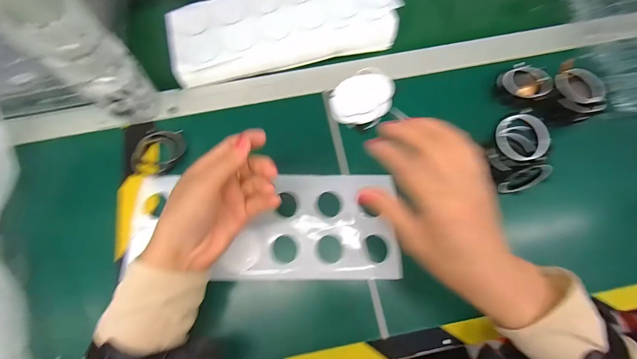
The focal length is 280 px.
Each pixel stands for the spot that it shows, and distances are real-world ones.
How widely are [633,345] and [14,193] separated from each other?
0.55 meters

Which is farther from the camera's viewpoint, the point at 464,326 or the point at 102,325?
the point at 464,326

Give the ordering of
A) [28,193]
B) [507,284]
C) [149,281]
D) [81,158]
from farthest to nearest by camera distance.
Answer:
1. [81,158]
2. [28,193]
3. [149,281]
4. [507,284]

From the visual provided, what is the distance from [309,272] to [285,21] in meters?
0.31

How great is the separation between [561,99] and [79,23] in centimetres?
46.7

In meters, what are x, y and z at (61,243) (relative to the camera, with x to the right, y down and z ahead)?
(-0.279, 0.069, 0.307)

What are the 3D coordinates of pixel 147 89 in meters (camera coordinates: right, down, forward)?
(-0.196, -0.103, 0.323)

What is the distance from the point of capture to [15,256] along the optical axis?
276 mm

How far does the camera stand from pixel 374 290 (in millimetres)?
275

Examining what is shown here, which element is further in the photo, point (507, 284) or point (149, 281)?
point (149, 281)

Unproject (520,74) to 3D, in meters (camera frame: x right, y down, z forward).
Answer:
(0.235, -0.122, 0.329)

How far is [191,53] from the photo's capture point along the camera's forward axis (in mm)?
337

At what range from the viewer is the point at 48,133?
342 mm

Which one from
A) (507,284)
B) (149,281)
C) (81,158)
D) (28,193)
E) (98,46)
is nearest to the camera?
(507,284)

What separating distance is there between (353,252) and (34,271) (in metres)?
0.32

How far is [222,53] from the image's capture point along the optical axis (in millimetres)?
345

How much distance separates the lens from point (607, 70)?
332 millimetres

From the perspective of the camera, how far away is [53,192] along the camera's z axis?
315mm

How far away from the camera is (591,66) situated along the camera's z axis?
1.107ft

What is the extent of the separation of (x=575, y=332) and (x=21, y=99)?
1.810 feet

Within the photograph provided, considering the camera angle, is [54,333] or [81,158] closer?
[54,333]

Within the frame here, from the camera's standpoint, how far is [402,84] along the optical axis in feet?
1.24
